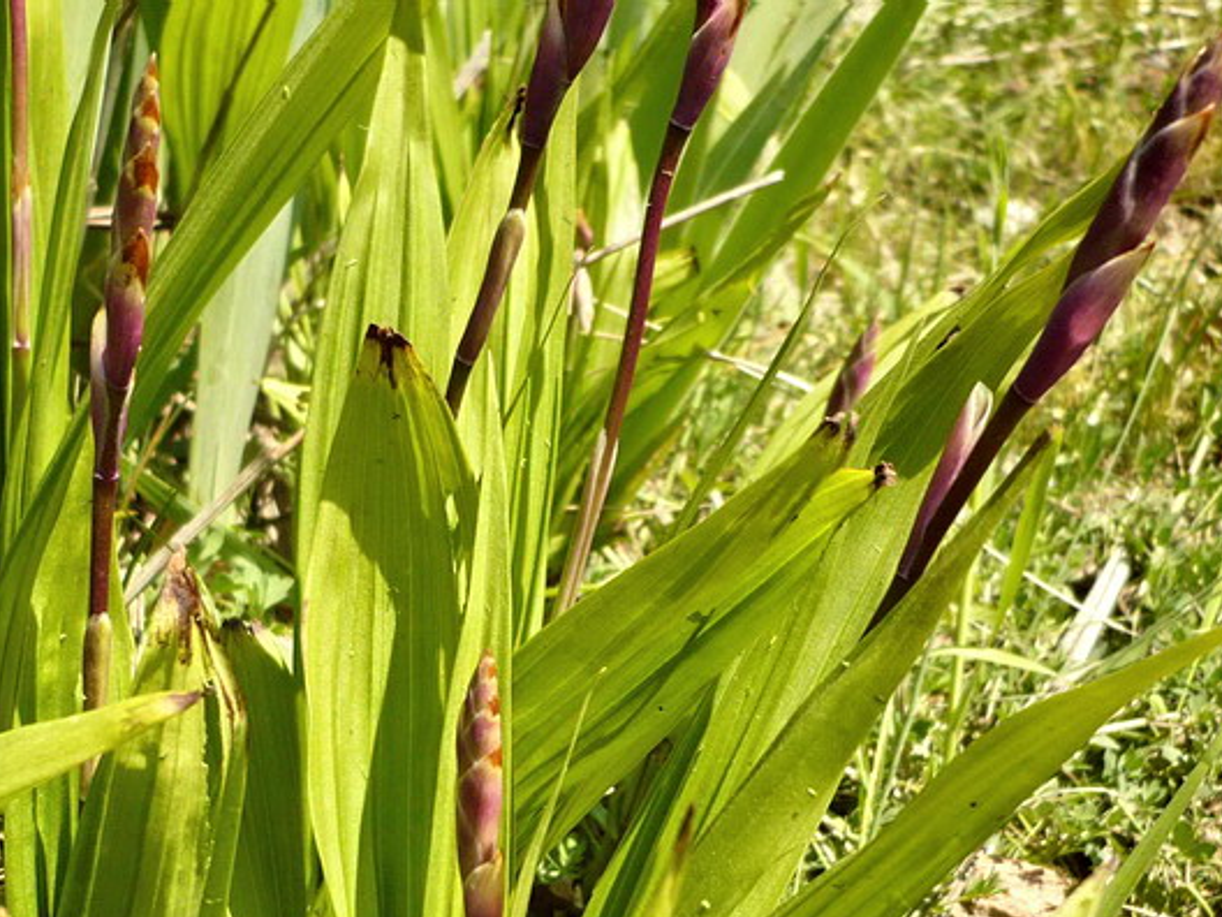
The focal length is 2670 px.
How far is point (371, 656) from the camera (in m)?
0.689
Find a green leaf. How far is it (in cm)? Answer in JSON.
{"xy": [392, 725], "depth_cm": 68.9}
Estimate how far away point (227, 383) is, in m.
0.959
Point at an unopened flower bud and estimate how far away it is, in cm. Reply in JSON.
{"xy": [480, 818], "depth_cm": 56.8}
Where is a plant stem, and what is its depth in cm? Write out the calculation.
Position in the image: (623, 371)
Endpoints: (568, 607), (679, 126)
Apparent span = √((679 − 568)² + (607 − 126)²) = 494 px
True span ≈ 14.0 cm
Depth = focal length × true span ÷ apparent span = 2670 × 14.0 ÷ 494 = 75.7 cm
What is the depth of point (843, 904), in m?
0.632
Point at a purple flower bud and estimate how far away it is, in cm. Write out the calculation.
Position in the image: (133, 235)
Endpoints: (116, 392), (151, 59)
Apparent span = √((151 − 116)² + (392 − 59)²) = 335 px
True span ≈ 7.8 cm
Depth = focal length × true span ÷ apparent span = 2670 × 7.8 ÷ 335 = 62.2 cm
